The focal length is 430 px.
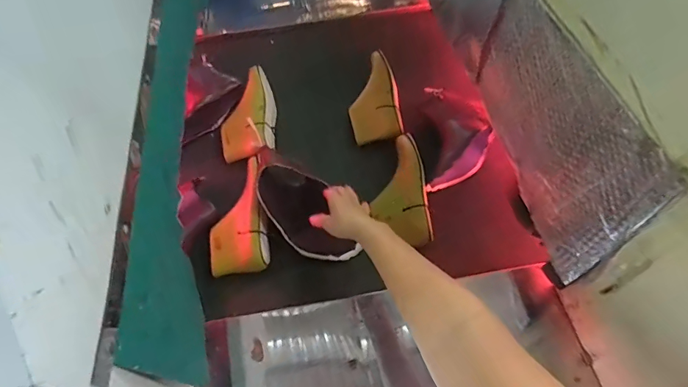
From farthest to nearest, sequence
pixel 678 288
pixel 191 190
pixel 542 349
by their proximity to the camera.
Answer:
pixel 191 190 > pixel 542 349 > pixel 678 288

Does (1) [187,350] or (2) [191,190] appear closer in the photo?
(1) [187,350]

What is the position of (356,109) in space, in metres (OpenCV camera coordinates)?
(0.026, -0.180, 0.932)

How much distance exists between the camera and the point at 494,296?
0.838 meters

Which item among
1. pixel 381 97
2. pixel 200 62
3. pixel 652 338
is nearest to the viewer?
pixel 652 338

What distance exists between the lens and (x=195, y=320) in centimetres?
61.1

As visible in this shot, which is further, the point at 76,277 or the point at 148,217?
the point at 148,217

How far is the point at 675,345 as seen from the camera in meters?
0.489

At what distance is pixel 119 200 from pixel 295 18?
4.971ft

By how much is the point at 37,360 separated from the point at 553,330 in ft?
2.256

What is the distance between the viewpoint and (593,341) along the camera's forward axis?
0.617 meters

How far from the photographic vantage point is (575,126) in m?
0.576

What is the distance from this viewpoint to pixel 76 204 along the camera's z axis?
0.411m

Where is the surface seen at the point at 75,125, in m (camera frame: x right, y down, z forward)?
(-0.269, -0.068, 0.426)

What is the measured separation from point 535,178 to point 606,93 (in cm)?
18.4

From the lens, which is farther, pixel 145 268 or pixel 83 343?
pixel 145 268

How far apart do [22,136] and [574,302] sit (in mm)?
711

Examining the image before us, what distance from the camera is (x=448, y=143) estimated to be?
0.864 meters

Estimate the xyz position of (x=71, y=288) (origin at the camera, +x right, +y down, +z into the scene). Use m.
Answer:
(-0.243, 0.084, 0.381)

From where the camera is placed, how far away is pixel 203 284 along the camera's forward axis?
744 millimetres

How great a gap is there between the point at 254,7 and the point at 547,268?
1.528 metres

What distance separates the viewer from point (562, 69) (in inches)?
23.03

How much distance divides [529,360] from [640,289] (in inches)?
9.66
